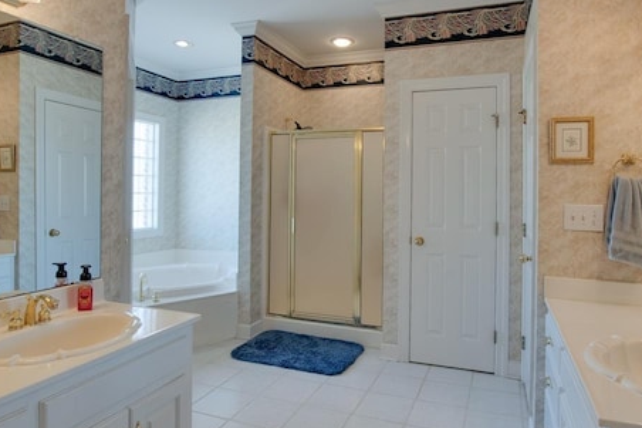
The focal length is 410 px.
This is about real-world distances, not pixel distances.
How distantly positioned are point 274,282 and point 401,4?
2536 mm

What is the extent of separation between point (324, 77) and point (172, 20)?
1.49 metres

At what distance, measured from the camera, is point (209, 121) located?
4.76 metres

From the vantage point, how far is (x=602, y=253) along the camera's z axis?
1815 millimetres

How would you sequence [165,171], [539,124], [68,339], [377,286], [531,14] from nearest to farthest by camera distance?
[68,339], [539,124], [531,14], [377,286], [165,171]

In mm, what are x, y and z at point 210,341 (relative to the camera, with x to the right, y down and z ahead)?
(-913, 1067, 3510)

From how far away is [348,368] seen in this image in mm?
3010

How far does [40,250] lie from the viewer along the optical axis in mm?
1722

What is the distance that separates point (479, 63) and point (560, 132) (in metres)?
1.22

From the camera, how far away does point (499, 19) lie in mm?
2782

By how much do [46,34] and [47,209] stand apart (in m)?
0.72

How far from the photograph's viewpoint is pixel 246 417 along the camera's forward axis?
7.86 ft

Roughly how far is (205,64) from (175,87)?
574 mm

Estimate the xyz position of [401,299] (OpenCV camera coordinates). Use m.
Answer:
(0.62, 0.64, 3.08)

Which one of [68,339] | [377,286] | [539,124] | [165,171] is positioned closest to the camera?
[68,339]

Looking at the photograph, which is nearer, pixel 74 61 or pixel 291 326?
pixel 74 61

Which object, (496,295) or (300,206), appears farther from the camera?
(300,206)

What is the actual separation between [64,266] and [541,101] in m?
2.28

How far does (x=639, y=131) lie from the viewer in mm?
1736

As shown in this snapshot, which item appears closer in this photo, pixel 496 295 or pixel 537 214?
pixel 537 214

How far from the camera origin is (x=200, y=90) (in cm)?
481

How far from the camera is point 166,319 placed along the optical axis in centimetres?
161

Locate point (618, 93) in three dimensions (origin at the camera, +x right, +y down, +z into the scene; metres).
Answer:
(1.37, -0.55, 1.76)
